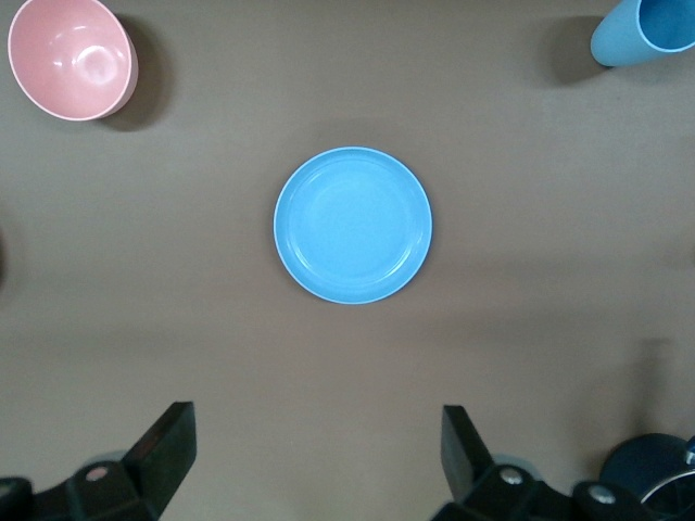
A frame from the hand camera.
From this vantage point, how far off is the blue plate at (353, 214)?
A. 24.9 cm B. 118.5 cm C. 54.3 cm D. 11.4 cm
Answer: C.
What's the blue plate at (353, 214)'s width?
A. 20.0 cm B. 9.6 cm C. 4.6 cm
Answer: A.
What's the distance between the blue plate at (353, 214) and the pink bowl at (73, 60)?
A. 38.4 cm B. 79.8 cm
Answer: A.
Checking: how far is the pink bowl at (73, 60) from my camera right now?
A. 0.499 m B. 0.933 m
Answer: A.
